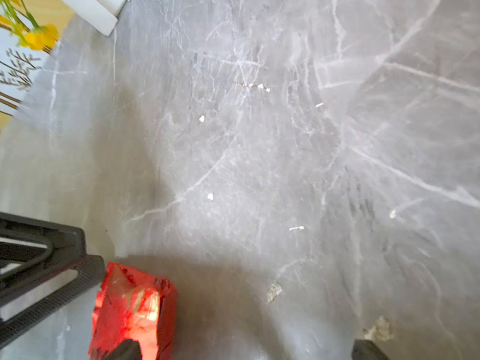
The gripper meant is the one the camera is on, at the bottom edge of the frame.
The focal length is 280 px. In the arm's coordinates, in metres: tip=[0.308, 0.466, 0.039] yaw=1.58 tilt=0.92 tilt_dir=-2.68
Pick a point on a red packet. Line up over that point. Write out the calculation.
Red packet: at (133, 314)
Going straight down, the gripper lands at: (277, 343)
Offset right in the image: about -0.061 m
Offset up in the image: about 0.010 m
Image right, in the arm's axes = (cos(yaw), sin(yaw)) = (cos(1.58), sin(1.58)) = (-0.009, 1.000)
Image up, in the arm's axes = (-sin(yaw), cos(yaw)) = (-1.000, -0.009)
Move = offset right * image right + offset up * image up = -0.061 * (-0.009, 1.000) + 0.010 * (-1.000, -0.009) = (-0.009, -0.061) m
Goal = tip + move = (0.308, 0.466) + (-0.009, -0.061) = (0.299, 0.405) m
Distance to move = sqrt((-0.009)^2 + (-0.061)^2) = 0.062 m
Lined up before the move (within 0.02 m)? 0.062 >= 0.02, so no
